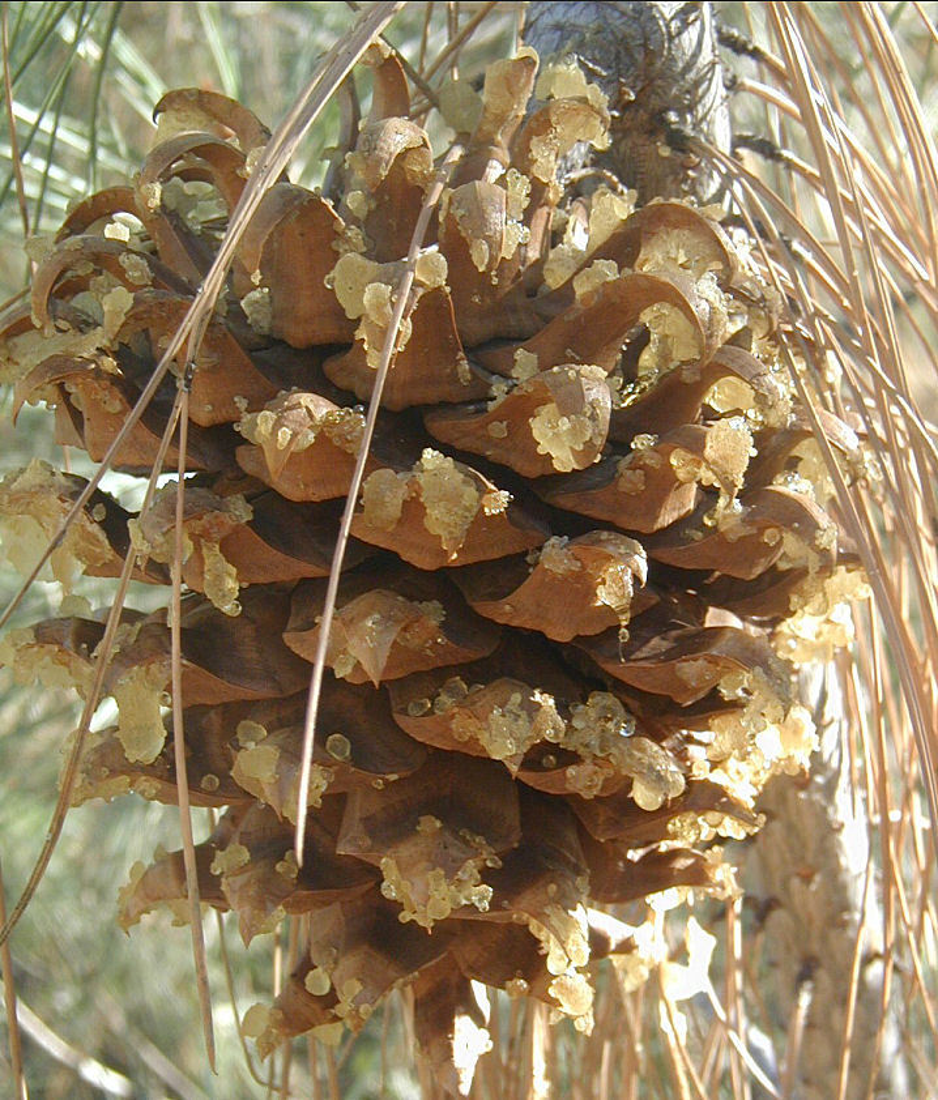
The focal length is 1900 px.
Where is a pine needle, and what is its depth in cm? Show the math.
Location: (357, 480)
Edge pixels: (299, 861), (456, 145)
Span in the image = √((456 − 299)² + (861 − 145)²) = 733 px
True span ≈ 14.5 cm
Depth = focal length × true span ÷ span in the image = 1900 × 14.5 ÷ 733 = 37.6 cm
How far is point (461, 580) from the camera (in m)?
0.420
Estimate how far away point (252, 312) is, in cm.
42.8
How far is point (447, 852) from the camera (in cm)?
40.2
